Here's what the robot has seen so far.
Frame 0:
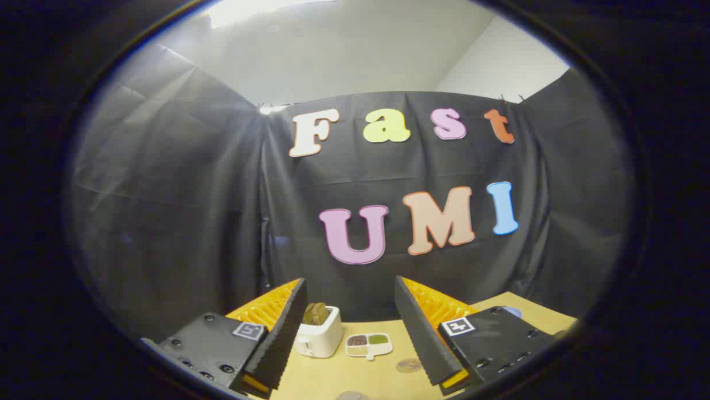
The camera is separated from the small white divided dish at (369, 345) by 43.8 cm.
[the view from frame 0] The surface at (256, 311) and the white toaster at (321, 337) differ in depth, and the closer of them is the surface at (256, 311).
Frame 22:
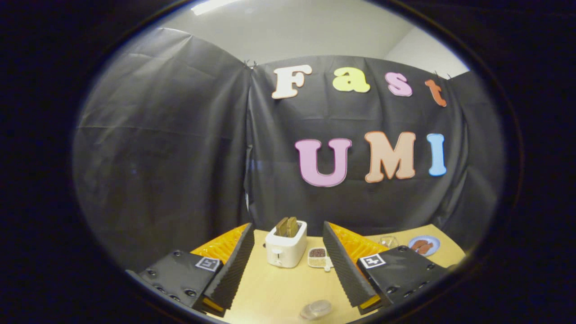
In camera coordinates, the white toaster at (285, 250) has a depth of 41.3 cm.
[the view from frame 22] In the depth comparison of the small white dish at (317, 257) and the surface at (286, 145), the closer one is the small white dish at (317, 257).
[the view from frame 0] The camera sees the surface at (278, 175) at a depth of 91.3 cm.
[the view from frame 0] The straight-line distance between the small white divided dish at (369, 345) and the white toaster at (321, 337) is 19.7 cm.
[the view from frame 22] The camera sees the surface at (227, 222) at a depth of 69.6 cm.
